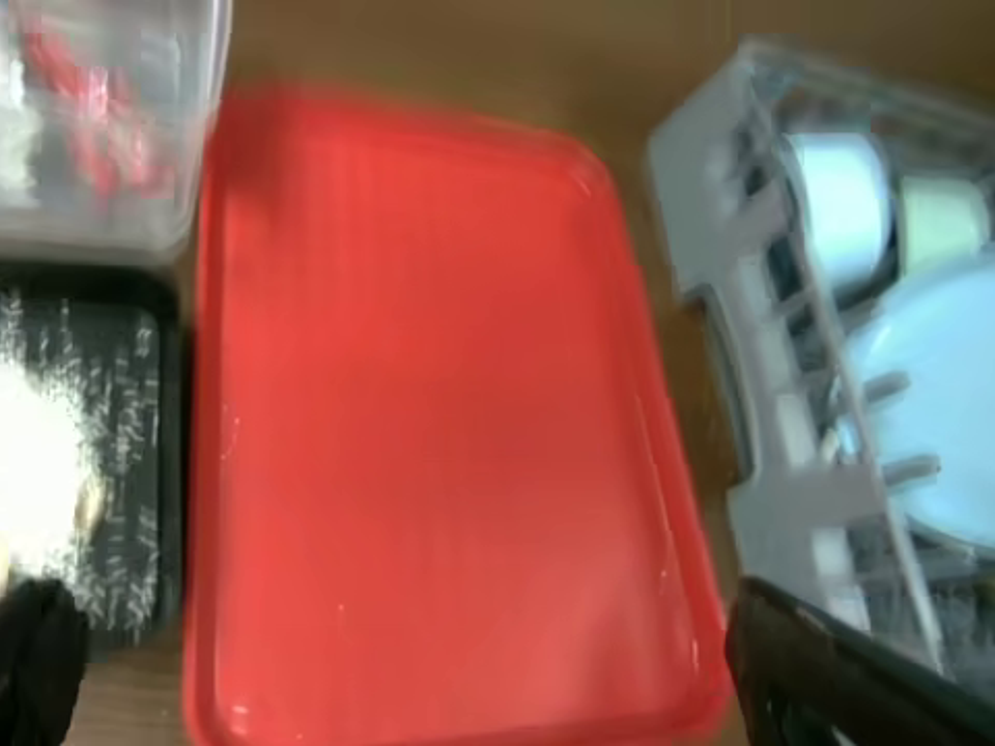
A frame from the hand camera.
The black tray @ 96,307 is positioned to the gripper's left.
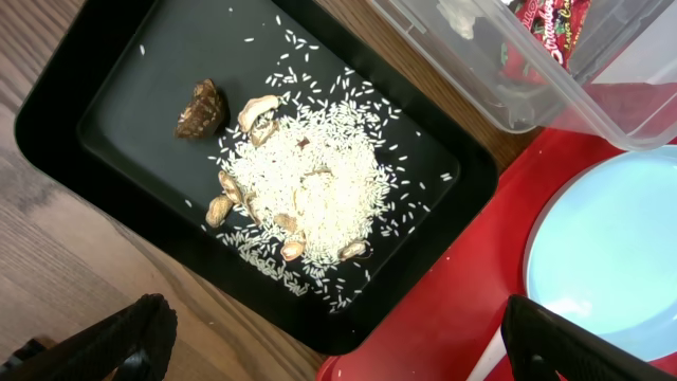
The black tray @ 107,100 is positioned to the gripper's left.
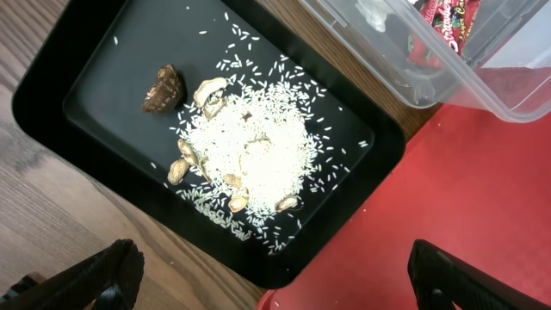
The black tray @ 89,77 is positioned to the gripper's left.
